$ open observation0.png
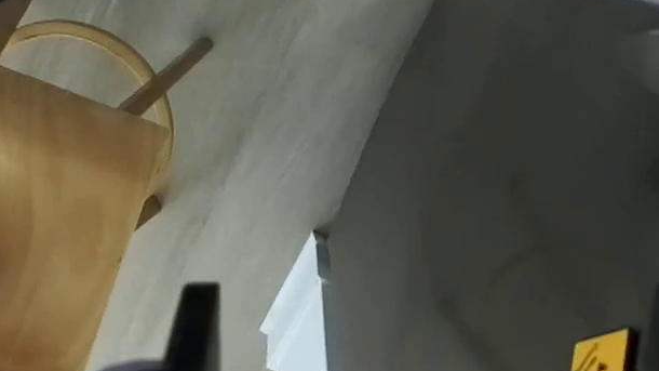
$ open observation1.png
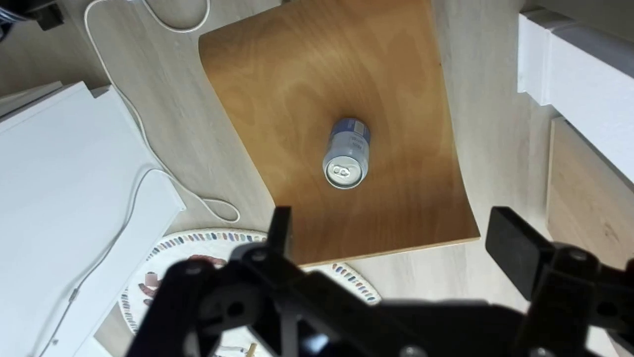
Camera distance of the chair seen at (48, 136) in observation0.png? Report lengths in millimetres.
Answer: Approx. 802 millimeters.
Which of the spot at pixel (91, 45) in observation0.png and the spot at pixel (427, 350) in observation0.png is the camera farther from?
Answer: The spot at pixel (91, 45) in observation0.png.
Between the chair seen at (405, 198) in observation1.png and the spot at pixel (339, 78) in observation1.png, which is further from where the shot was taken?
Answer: The chair seen at (405, 198) in observation1.png.
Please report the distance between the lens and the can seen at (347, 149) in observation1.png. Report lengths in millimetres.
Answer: Approx. 538 millimeters.
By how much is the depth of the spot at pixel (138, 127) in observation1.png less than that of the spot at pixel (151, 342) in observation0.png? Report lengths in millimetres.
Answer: 390 millimeters.
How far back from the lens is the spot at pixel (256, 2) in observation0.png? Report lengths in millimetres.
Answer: Approx. 1420 millimeters.
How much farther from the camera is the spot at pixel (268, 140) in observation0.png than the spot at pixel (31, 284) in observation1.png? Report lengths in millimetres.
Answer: 635 millimeters.
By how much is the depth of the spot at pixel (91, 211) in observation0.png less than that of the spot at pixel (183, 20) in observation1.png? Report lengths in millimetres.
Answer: 239 millimeters.
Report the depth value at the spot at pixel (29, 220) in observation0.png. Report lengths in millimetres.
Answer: Approx. 831 millimeters.
